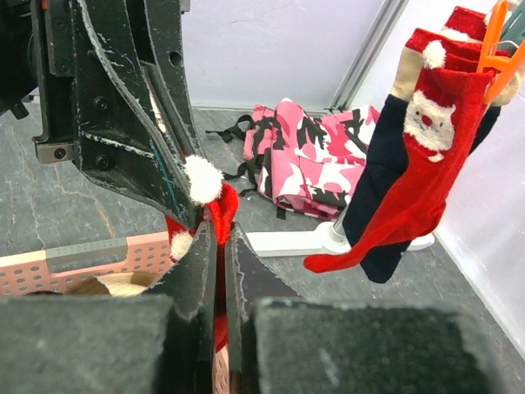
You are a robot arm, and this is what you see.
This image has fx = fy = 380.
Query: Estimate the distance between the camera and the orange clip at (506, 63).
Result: ~8.7 inches
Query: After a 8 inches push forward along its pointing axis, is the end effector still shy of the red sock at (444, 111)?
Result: no
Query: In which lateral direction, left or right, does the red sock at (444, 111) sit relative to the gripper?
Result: right
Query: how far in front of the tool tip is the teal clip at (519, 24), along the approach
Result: ~5.6 inches
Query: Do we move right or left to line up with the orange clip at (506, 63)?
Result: right
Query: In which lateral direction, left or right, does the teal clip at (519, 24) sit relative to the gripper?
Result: right
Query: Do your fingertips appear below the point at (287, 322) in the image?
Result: no
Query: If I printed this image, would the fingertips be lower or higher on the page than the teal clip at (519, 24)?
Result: lower
